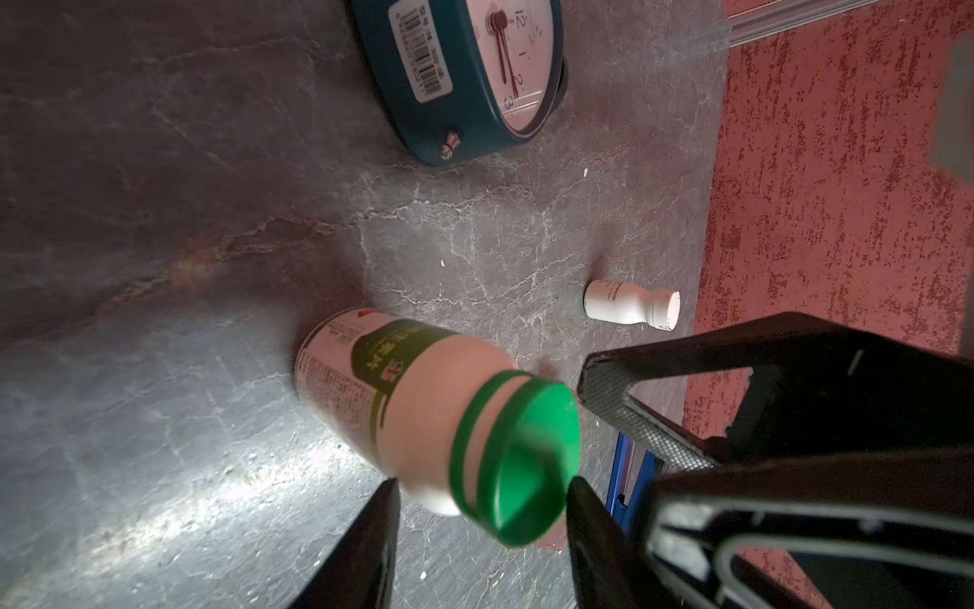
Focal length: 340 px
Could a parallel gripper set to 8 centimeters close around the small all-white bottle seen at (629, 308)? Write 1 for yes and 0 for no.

1

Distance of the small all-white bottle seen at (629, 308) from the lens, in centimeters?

The small all-white bottle seen at (629, 308) lies at roughly 29.2 centimeters from the camera.

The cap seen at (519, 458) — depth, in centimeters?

The cap seen at (519, 458) appears at a camera distance of 8.3 centimeters.

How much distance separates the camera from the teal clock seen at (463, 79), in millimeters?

The teal clock seen at (463, 79) has a depth from the camera of 124 millimeters.

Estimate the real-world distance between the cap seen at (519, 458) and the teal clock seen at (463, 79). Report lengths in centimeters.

The Euclidean distance from the cap seen at (519, 458) to the teal clock seen at (463, 79) measures 11.9 centimeters.

